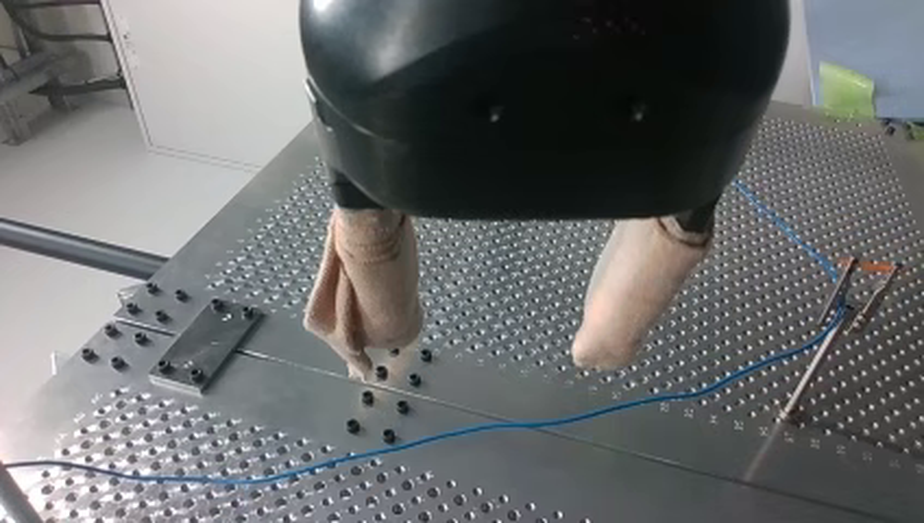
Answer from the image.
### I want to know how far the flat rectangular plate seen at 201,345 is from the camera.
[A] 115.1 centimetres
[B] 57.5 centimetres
[B] 57.5 centimetres

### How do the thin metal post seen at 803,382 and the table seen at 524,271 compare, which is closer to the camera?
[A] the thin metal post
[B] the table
[A] the thin metal post

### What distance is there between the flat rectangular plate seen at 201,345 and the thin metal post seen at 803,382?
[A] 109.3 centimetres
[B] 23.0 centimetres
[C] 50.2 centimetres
[C] 50.2 centimetres

